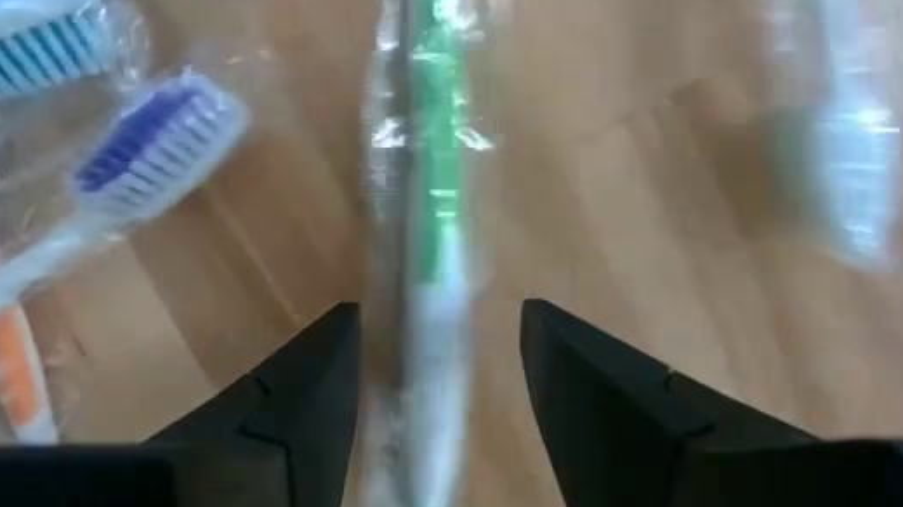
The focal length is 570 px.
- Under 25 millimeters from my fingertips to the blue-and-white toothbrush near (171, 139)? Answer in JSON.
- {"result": false}
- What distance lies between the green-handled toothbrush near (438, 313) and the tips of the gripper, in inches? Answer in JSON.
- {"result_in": 0.2}
